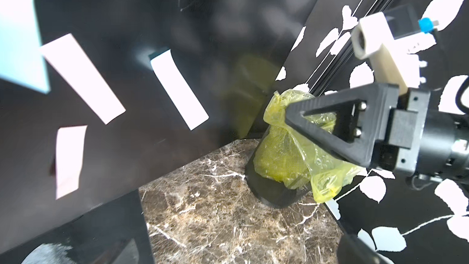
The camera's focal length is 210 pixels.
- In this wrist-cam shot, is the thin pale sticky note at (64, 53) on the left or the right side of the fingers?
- Going by the photo, left.
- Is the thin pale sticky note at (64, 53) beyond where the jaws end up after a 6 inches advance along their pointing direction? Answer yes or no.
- no
